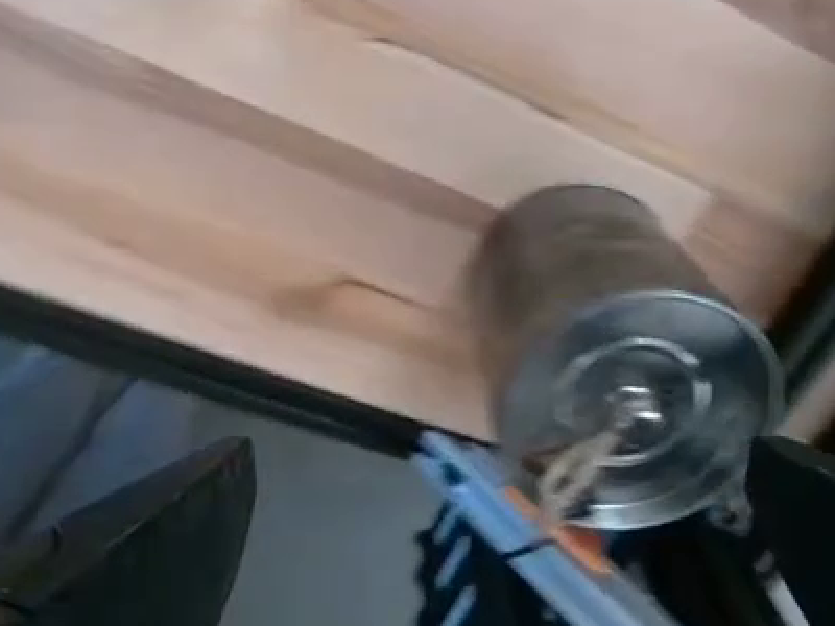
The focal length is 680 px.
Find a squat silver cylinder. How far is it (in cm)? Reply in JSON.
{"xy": [612, 334], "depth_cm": 17.0}
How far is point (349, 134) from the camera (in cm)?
22.7
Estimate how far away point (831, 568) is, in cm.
8.7
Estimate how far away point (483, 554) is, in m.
0.44
